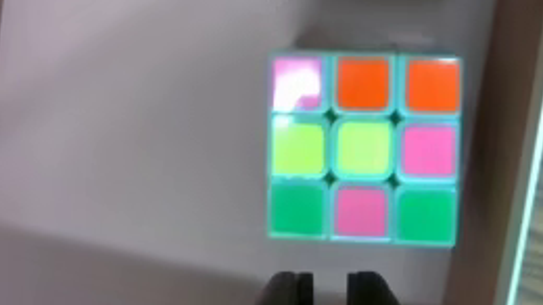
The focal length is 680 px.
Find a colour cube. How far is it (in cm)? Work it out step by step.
Position in the image: (366, 107)
Endpoints: (269, 144), (459, 151)
Size in pixels = √((459 - 269)² + (151 - 144)²) = 190 px
True size ≈ 5.4 cm
Distance = focal length × true size / size in pixels = 680 × 5.4 / 190 = 19.3 cm
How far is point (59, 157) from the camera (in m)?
0.264
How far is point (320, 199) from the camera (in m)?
0.196
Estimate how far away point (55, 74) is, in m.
0.262
